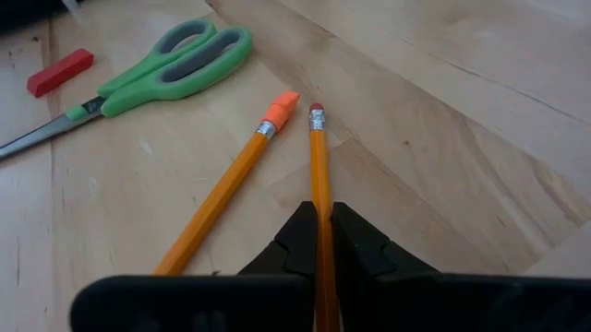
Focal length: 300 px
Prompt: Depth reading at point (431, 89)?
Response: 13.8 cm.

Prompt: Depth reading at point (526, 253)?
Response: 9.2 cm.

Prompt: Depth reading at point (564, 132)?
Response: 11.5 cm.

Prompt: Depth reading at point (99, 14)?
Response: 25.1 cm.

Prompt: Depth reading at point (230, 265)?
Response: 10.5 cm.

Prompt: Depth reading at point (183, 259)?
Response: 10.7 cm.

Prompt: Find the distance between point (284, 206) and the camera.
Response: 11.5 cm.

